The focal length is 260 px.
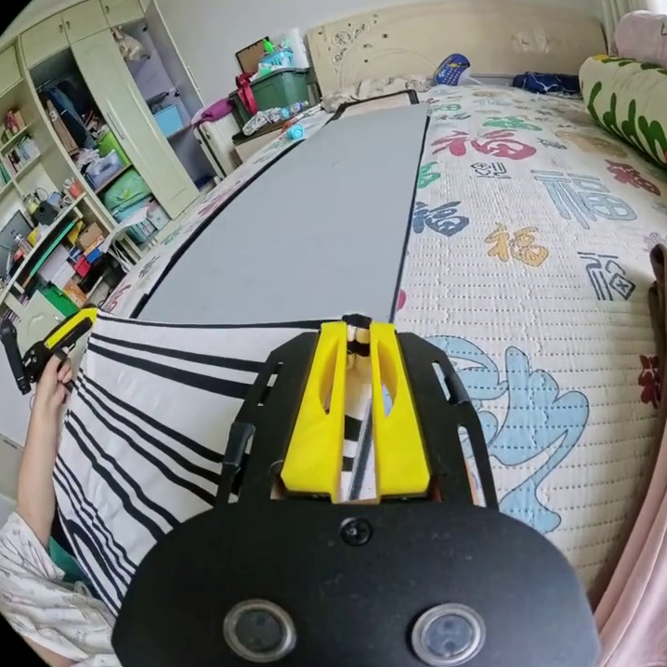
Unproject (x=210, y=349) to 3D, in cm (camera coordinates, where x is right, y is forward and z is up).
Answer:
(-10.3, 20.9, -1.3)

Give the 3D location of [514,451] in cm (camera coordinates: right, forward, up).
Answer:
(8.5, 9.9, -5.7)

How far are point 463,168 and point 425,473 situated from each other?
33.8cm

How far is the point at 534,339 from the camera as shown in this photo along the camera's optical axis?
123 millimetres

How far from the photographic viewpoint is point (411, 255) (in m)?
0.20

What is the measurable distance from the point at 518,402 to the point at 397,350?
0.08 metres

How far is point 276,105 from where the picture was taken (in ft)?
4.14

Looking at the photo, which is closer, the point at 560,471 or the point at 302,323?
the point at 560,471

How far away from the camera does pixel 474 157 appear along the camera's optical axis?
271 mm

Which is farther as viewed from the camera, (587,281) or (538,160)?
(538,160)

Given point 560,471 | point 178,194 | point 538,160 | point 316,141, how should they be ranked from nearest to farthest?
point 560,471 < point 538,160 < point 316,141 < point 178,194

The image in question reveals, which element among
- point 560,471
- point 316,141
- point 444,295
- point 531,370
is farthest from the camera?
point 316,141

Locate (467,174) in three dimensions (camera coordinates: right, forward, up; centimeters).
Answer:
(15.3, 24.9, 18.8)

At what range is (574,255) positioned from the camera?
5.54 inches

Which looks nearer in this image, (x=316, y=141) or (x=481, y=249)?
(x=481, y=249)

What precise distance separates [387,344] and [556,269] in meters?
0.15

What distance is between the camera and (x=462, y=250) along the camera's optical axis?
0.18m

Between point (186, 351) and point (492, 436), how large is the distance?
0.791ft

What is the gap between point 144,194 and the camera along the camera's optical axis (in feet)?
5.60

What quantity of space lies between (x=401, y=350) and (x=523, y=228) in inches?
6.99

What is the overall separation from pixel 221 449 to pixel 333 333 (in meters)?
0.11

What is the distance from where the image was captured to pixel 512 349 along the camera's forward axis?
4.95 inches

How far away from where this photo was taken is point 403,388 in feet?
0.27
